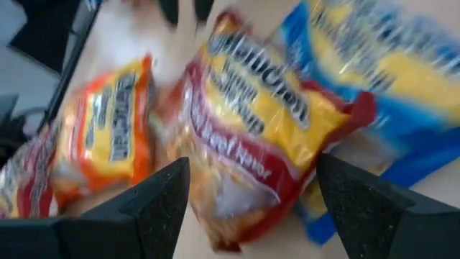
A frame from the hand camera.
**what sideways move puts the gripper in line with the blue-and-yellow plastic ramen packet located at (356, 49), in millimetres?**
59 mm to the right

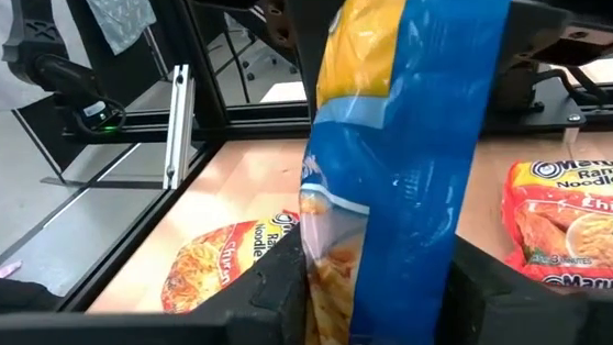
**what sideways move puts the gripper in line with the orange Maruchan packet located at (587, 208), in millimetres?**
171 mm to the right

